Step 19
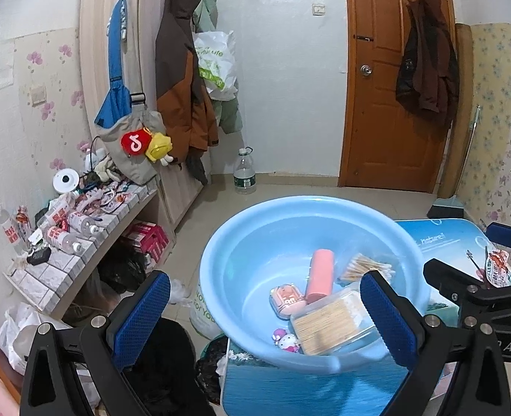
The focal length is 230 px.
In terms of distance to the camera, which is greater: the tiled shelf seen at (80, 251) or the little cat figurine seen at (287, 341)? the tiled shelf
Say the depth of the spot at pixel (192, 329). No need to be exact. approximately 80 cm
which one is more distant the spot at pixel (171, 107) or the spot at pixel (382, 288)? the spot at pixel (171, 107)
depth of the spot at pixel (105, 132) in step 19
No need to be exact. approximately 76 cm
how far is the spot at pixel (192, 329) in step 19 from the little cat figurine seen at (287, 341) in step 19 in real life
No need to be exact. approximately 73 cm
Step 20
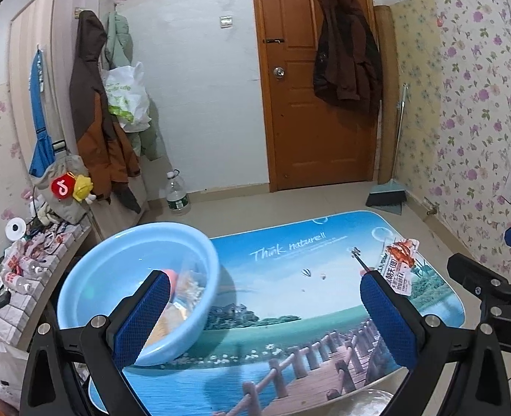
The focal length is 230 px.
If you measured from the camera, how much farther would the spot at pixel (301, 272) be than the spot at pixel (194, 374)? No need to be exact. approximately 15 cm
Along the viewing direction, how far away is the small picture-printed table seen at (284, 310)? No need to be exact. approximately 31 cm
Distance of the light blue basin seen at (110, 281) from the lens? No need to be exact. approximately 33 cm
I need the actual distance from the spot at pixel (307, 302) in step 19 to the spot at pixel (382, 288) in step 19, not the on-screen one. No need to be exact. approximately 20 cm
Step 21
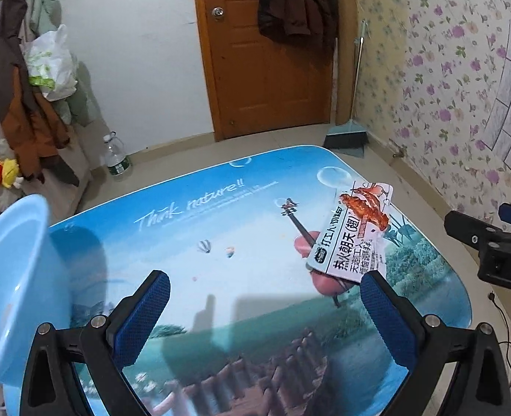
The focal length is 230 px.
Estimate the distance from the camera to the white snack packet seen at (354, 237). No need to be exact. approximately 22 cm
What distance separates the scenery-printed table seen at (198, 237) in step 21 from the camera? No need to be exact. approximately 25 cm
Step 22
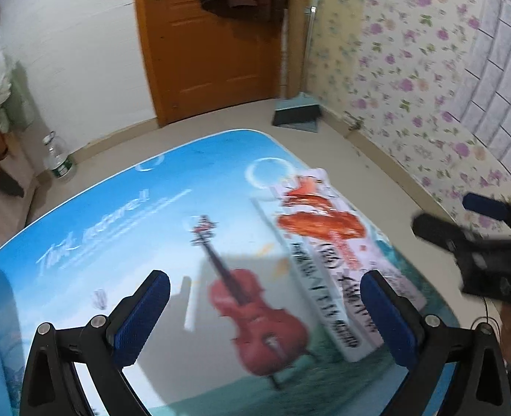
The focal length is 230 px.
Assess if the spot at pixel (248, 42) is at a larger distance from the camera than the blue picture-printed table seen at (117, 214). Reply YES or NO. YES
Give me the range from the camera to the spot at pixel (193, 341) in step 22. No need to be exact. approximately 12 cm
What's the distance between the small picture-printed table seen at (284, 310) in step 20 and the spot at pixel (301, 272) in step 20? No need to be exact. approximately 8 cm
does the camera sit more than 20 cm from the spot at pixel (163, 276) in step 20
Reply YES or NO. NO
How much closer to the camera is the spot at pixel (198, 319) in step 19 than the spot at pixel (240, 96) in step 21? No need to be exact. 68 cm
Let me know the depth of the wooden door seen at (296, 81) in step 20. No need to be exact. approximately 139 cm
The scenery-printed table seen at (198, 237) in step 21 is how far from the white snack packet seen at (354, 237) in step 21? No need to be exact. approximately 17 cm
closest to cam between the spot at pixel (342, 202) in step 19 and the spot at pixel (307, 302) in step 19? the spot at pixel (307, 302) in step 19
